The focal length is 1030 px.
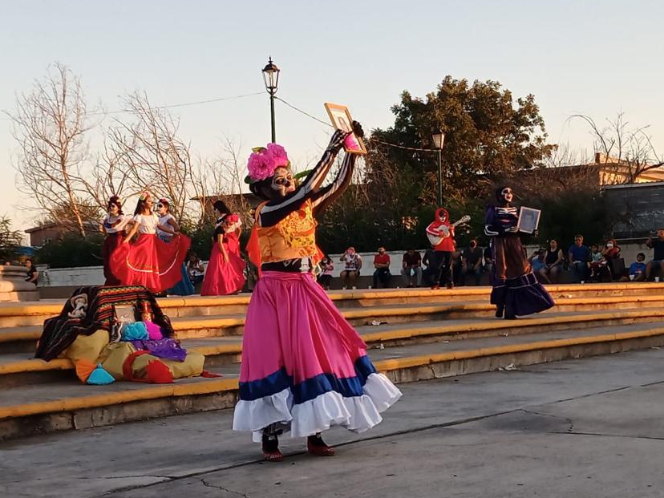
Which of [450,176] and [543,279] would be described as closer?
[543,279]

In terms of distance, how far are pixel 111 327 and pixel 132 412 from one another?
140 cm

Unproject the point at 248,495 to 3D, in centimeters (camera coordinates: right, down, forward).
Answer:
(-44, 129, 538)

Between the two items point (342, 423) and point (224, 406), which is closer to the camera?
point (342, 423)

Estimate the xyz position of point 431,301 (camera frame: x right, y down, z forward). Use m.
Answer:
(1.75, 0.93, 18.13)

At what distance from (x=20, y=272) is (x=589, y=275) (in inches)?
571

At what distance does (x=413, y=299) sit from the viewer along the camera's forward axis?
18.2 meters

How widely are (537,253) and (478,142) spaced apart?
21.1 m

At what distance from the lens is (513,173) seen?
48.1 meters

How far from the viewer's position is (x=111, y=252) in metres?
16.7

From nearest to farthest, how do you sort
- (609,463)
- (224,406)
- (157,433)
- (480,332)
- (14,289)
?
(609,463) → (157,433) → (224,406) → (480,332) → (14,289)

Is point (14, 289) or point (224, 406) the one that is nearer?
point (224, 406)

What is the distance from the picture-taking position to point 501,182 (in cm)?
4659

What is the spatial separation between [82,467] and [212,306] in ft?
26.7

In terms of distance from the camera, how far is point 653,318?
1951 cm

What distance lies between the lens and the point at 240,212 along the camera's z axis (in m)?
43.3

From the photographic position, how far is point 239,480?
5.79 m

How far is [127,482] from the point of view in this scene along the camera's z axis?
582 cm

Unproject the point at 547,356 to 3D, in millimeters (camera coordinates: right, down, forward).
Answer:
(2767, 1382, 13334)

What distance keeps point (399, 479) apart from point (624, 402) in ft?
12.8

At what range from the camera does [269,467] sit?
20.5 ft

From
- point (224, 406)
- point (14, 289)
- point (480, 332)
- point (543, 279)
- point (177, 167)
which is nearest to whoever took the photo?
point (224, 406)

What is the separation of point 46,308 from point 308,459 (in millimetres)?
6079
